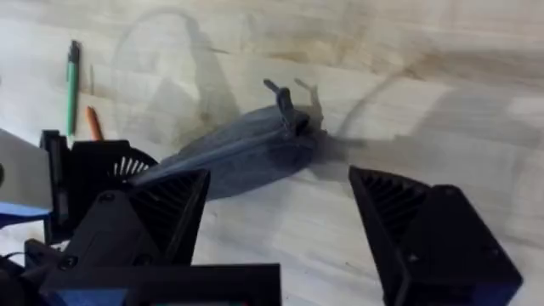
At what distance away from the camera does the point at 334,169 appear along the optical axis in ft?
1.167

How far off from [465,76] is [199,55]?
299 mm

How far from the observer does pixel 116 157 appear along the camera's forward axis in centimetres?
33.2

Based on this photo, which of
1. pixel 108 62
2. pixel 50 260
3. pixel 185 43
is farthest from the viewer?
pixel 50 260

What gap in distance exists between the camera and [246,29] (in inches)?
14.44

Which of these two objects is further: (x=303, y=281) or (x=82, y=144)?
(x=303, y=281)

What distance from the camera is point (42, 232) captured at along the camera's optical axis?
1.861 ft

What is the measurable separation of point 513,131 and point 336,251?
0.219m

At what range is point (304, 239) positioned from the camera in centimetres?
38.2

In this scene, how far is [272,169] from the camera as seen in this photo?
32.9cm

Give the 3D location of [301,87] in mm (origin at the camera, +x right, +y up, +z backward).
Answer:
(29, 69, -355)

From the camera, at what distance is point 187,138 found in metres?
0.421

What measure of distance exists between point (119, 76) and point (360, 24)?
33.8 cm

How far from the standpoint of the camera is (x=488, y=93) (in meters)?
0.292

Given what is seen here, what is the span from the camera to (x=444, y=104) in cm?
30.6

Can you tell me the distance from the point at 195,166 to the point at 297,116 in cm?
11.3

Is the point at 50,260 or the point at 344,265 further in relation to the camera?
the point at 50,260

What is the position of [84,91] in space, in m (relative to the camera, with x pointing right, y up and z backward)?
(-0.293, 0.088, -0.475)

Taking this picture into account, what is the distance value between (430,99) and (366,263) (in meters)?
0.195

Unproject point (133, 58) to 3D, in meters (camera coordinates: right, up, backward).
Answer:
(-0.199, 0.126, -0.433)

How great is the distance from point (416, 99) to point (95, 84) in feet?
1.447

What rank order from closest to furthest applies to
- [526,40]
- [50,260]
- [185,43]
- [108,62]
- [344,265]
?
[526,40], [344,265], [185,43], [108,62], [50,260]
